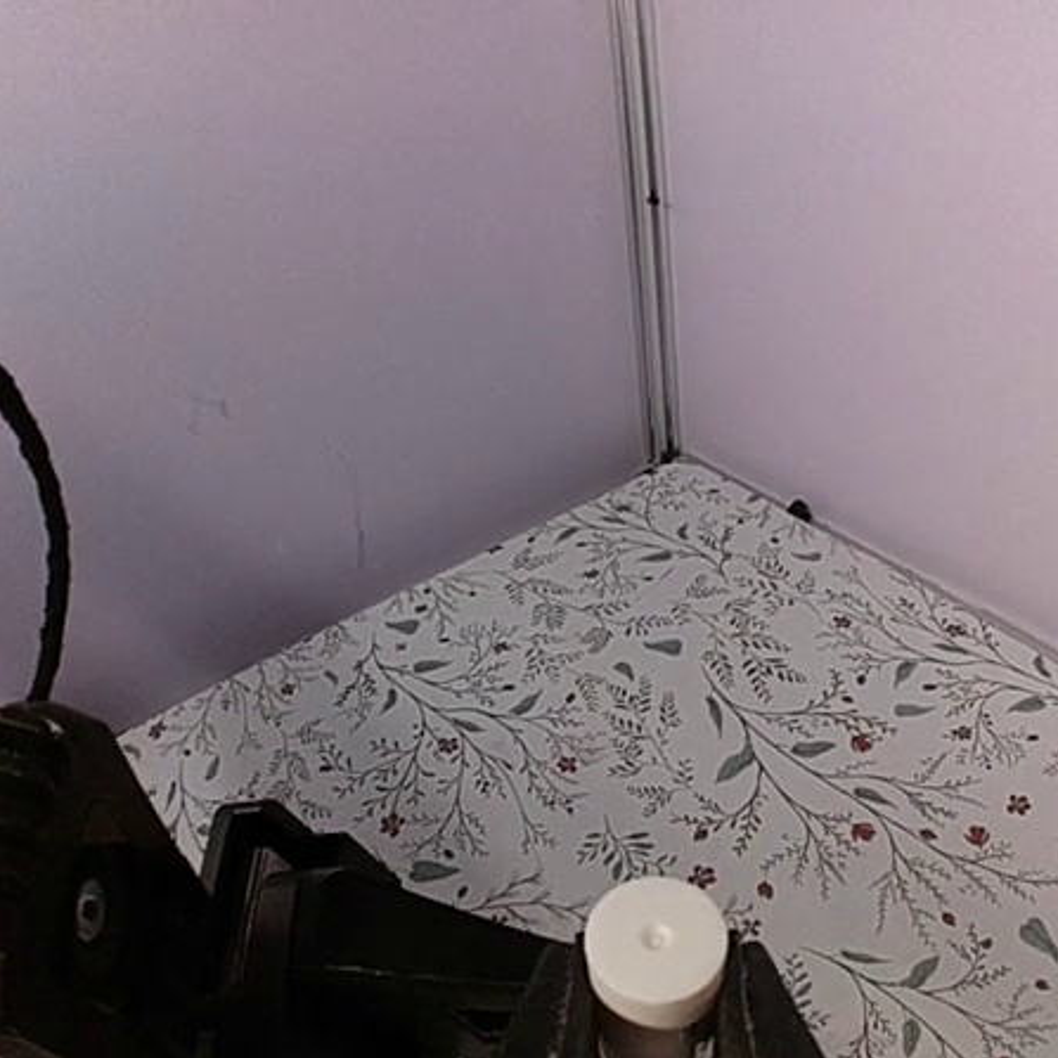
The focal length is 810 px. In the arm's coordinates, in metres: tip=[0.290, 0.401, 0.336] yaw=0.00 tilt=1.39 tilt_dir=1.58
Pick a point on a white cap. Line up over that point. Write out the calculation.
White cap: at (654, 933)
Where the gripper would land: (655, 975)
Gap right in the image: about 0.002 m
Gap up in the image: about -0.005 m (measured in the arm's xy plane; from this camera angle, the point appears above the landing spot)
Image right, in the arm's axes = (cos(yaw), sin(yaw)) = (cos(0.00), sin(0.00)) = (1.000, 0.000)
Image up, in the arm's axes = (-sin(yaw), cos(yaw)) = (0.000, 1.000)
Move = gap right * image right + gap up * image up = 0.002 * (1.000, 0.000) + (-0.005) * (0.000, 1.000) = (0.002, -0.005) m
Target = tip + move = (0.290, 0.401) + (0.002, -0.005) = (0.292, 0.396) m
Length of the move = sqrt(0.002^2 + (-0.005)^2) = 0.005 m
Lined up to begin with (within 0.02 m)? 0.005 < 0.02, so yes
